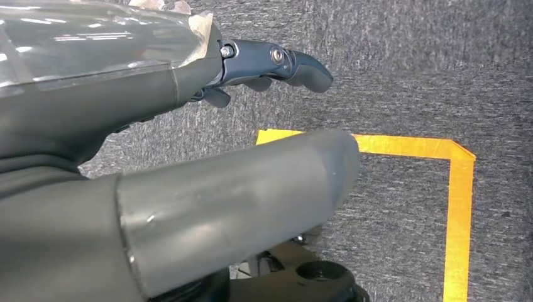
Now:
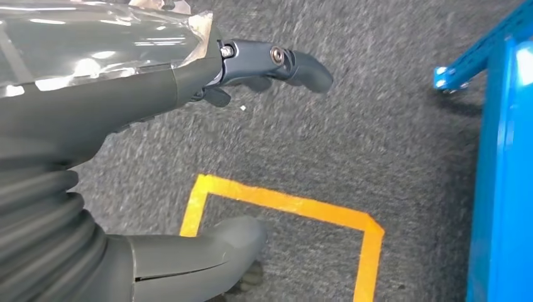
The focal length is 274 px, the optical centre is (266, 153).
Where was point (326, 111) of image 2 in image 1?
[385, 35]
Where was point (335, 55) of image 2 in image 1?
out of view
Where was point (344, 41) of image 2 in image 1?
out of view
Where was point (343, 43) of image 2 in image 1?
out of view
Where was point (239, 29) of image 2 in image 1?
out of view
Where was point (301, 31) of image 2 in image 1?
out of view
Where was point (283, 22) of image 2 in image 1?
out of view
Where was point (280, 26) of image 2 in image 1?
out of view
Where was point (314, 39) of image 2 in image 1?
out of view
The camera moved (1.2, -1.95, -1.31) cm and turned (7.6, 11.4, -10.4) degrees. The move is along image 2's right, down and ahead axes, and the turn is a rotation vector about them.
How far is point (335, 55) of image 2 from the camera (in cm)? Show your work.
Match in image 1: out of view, so can't triangulate
Depth by eye ≈ 40.6 cm
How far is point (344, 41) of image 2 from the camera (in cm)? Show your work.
Match in image 1: out of view, so can't triangulate
Depth by eye ≈ 40.8 cm
